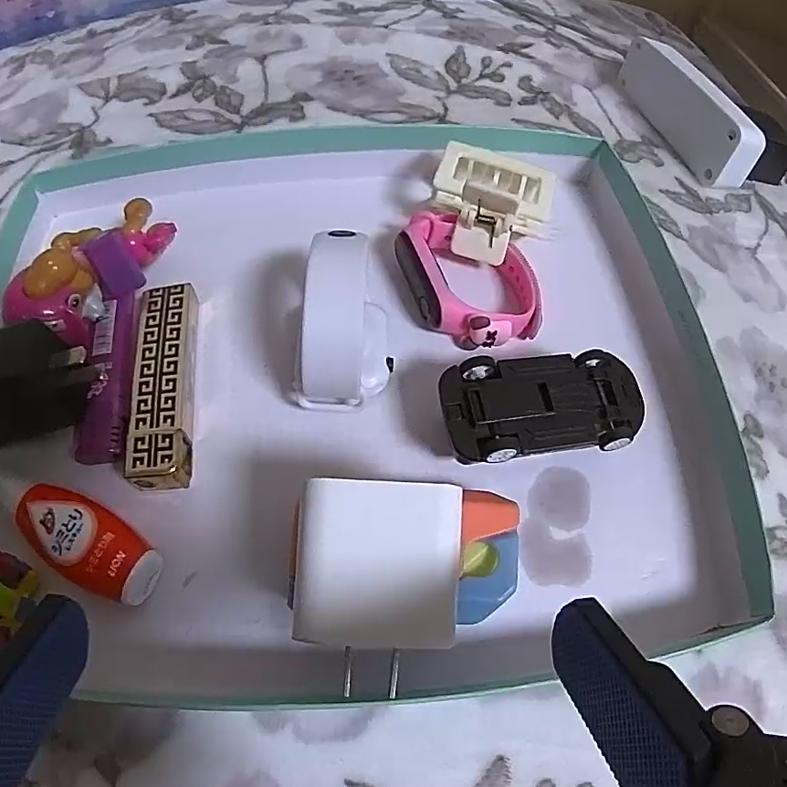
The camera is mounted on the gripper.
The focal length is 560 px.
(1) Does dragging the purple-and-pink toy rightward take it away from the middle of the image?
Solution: no
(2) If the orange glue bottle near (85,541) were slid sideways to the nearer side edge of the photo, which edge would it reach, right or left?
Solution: left
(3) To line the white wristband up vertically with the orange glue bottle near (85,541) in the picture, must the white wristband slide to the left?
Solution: yes
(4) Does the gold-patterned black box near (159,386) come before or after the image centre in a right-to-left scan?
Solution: after
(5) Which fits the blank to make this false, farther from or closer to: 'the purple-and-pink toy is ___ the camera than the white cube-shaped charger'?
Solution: closer to
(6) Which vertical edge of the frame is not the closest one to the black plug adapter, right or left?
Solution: right
